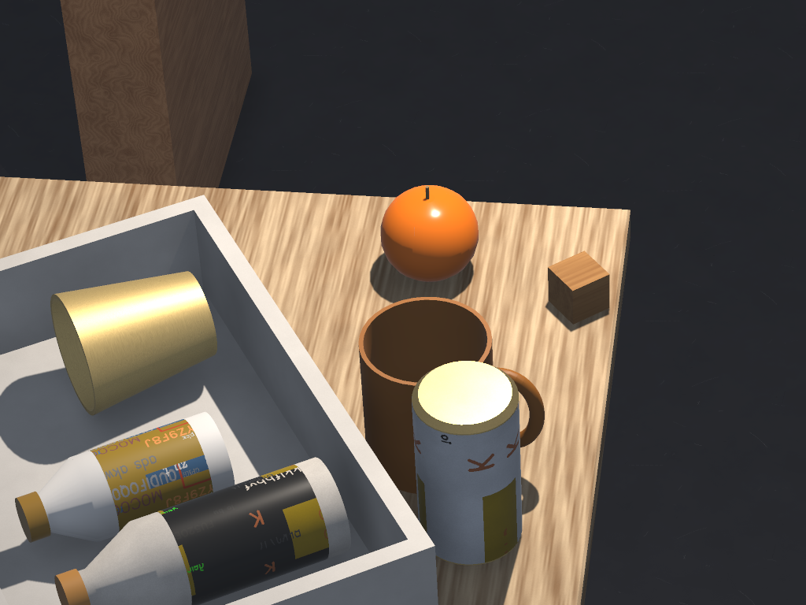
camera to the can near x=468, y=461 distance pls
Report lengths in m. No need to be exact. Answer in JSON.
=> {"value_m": 1.8}
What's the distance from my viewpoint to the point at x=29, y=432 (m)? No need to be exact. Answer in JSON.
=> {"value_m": 2.0}
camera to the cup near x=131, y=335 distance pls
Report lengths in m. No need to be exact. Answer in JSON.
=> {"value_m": 2.0}
